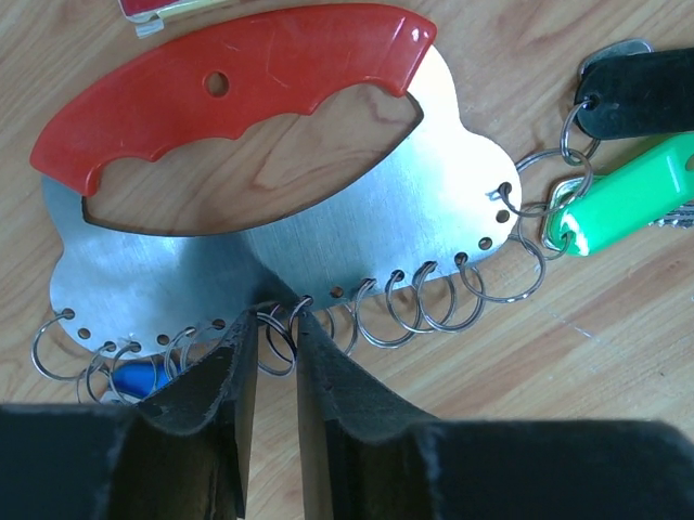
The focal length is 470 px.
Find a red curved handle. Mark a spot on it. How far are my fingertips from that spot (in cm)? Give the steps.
Where the fingertips would meet: at (277, 319), depth ≈ 14.9 cm
Red curved handle: at (291, 54), depth ≈ 12.6 cm
Ahead = object depth - fingertip depth = 12.6 - 14.9 = -2.3 cm
Right of the fingertips ≈ 0.4 cm
Down from the fingertips ≈ -7.4 cm
Total distance = √(ahead² + right² + down²) = √((-2.3)² + 0.4² + (-7.4)²) = 7.8 cm
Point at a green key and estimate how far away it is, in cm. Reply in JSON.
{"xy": [632, 195], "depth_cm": 13.5}
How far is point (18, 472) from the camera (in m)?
0.03
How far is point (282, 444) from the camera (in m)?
0.18
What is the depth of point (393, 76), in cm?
12.9
